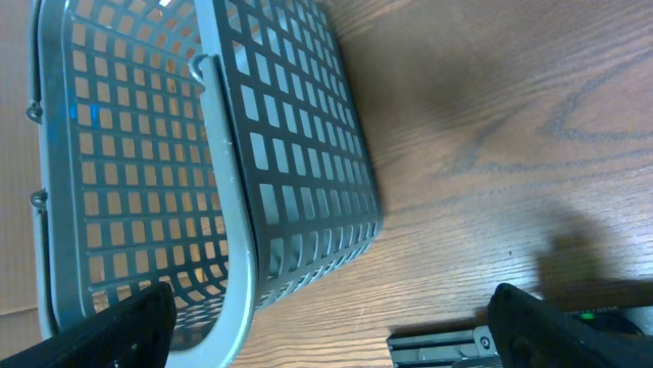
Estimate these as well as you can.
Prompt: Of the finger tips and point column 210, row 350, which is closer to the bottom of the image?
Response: point column 210, row 350

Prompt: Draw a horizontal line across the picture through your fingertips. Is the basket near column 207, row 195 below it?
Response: no

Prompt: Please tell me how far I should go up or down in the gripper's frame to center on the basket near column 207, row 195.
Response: down: 13.1 centimeters

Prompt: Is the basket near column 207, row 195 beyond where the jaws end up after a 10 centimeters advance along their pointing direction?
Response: yes

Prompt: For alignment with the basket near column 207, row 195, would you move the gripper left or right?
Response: left

